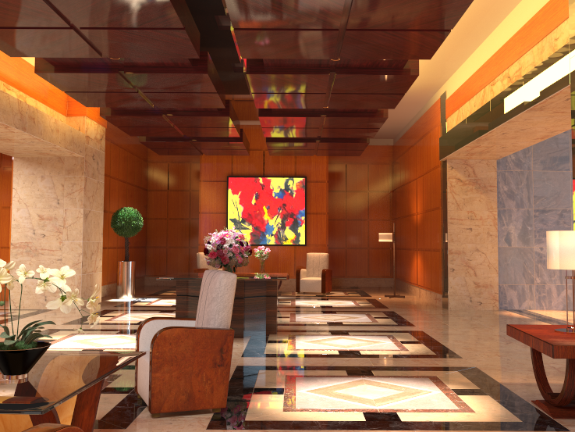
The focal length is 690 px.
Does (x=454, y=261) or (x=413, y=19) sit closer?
(x=413, y=19)

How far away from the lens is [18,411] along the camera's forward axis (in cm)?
281

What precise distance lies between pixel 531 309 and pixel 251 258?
7125 mm

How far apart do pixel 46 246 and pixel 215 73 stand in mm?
5257

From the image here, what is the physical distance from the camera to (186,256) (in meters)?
19.5

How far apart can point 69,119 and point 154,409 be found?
9201 millimetres

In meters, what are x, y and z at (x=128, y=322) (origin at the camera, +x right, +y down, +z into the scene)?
(-2.36, 1.57, 10.35)

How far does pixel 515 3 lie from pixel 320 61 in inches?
102

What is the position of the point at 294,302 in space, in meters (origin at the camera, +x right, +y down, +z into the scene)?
(0.14, 1.74, 13.95)

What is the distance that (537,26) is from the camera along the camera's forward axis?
307 inches

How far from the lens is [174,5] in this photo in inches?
245

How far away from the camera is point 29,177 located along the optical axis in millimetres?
12673

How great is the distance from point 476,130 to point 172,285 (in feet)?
37.9

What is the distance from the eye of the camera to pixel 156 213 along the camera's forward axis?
19545 millimetres

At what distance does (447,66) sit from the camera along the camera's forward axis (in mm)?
11611

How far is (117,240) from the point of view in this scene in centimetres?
1634

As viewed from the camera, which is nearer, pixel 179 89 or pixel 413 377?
pixel 413 377

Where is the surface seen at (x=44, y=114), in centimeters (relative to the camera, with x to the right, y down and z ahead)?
(-373, -156, 1061)

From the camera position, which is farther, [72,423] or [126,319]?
[126,319]

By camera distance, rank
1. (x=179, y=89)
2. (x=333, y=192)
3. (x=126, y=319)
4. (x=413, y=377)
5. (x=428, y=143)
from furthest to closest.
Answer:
(x=333, y=192)
(x=428, y=143)
(x=126, y=319)
(x=179, y=89)
(x=413, y=377)

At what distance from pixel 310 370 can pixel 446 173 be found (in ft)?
23.3

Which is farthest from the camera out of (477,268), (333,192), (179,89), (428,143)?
(333,192)

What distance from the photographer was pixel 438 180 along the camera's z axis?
1314cm
